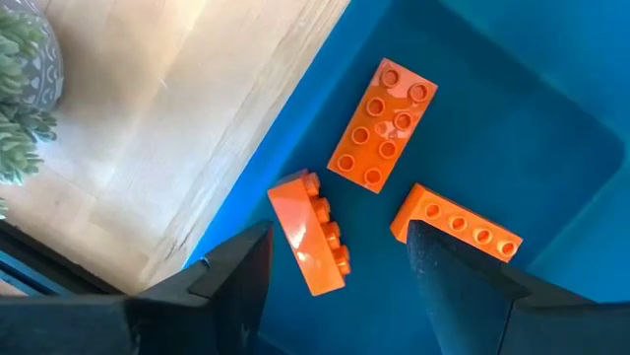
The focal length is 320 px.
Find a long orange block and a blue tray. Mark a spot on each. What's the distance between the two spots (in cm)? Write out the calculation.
Long orange block: pixel (399, 94), depth ≈ 16.2 cm
Blue tray: pixel (515, 149), depth ≈ 18.5 cm
Offset across the image ≈ 7.9 cm
Depth offset = 18.5 - 16.2 = 2.3 cm
Total distance = √(offset across the image² + depth offset²) = √(7.9² + 2.3²) = 8.2 cm
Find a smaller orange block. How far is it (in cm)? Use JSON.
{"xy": [302, 208], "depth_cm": 16.7}
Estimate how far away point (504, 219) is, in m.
0.195
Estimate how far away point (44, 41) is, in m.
0.161
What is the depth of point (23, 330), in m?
0.035
